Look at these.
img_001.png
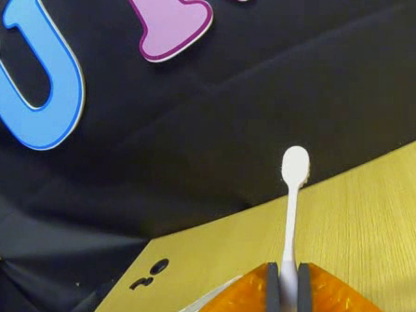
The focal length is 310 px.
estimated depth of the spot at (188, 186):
56.0 cm
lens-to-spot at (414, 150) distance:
36.6 cm
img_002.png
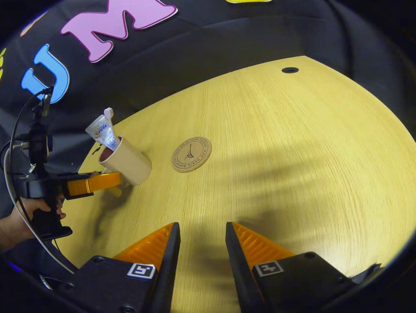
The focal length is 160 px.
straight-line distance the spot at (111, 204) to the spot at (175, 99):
46.0 cm
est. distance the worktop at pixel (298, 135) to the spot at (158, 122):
40.3 cm
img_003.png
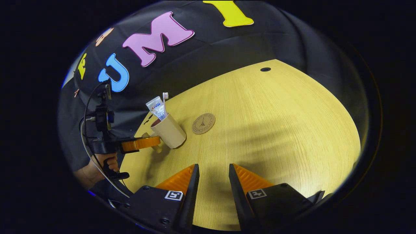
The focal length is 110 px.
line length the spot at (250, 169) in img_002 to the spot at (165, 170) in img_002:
17.3 cm
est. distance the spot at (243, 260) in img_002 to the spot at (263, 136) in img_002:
22.3 cm
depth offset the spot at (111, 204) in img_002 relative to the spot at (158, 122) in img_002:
-15.7 cm
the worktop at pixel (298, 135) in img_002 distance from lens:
22.9 cm
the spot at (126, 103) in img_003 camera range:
70.1 cm
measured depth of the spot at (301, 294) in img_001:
10.7 cm
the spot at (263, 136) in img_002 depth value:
26.2 cm
